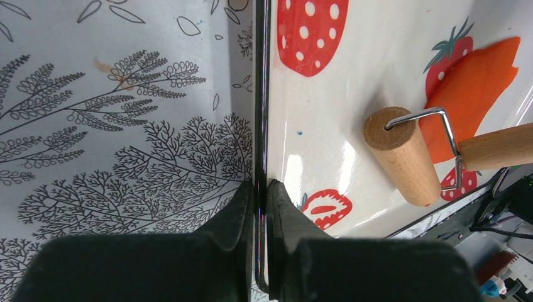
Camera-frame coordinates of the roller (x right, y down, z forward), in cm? (14.1, -0.3, 16.3)
